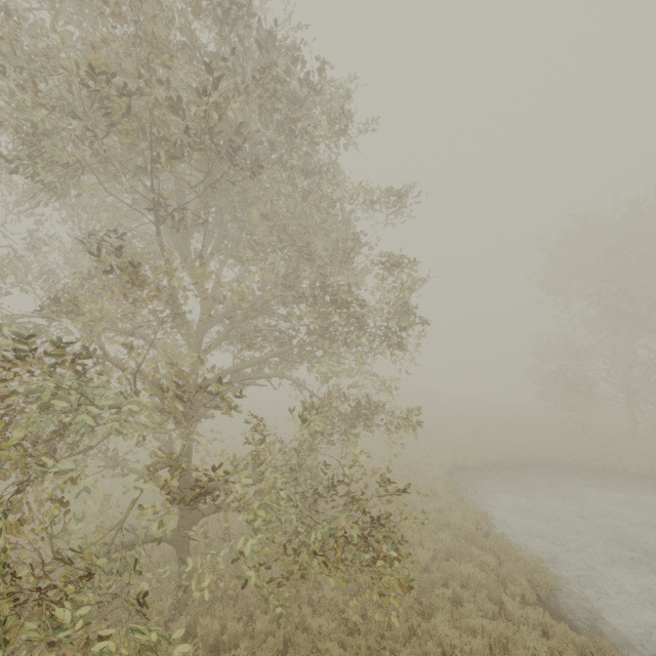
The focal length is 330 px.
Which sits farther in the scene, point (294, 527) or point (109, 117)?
point (294, 527)

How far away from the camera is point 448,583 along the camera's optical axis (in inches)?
348

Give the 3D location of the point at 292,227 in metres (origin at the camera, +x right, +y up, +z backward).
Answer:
(-0.84, 2.39, -7.76)

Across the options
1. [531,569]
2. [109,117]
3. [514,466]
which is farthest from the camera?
[514,466]

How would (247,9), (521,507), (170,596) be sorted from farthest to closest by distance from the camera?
(521,507)
(170,596)
(247,9)

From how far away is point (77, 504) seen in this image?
40.9 feet

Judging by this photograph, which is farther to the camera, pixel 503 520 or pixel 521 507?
pixel 521 507

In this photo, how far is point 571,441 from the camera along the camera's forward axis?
22906mm

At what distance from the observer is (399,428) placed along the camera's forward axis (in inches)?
370

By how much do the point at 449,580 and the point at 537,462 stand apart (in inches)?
542

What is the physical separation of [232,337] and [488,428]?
22357 millimetres

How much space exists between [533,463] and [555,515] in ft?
20.6

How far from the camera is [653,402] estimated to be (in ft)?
71.7

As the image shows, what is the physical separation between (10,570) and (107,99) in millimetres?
5691

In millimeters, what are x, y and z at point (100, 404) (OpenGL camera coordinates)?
(-3504, -1179, -5062)

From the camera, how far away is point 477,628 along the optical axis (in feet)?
24.2

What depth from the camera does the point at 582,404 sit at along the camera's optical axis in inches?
956

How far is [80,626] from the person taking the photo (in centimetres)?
333

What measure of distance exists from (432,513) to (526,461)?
10715 mm

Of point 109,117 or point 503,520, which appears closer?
point 109,117

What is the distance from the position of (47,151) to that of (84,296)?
162 inches

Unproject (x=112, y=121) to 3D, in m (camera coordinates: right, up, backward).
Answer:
(-2.77, 2.65, -4.21)

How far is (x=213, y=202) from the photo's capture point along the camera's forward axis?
783 cm
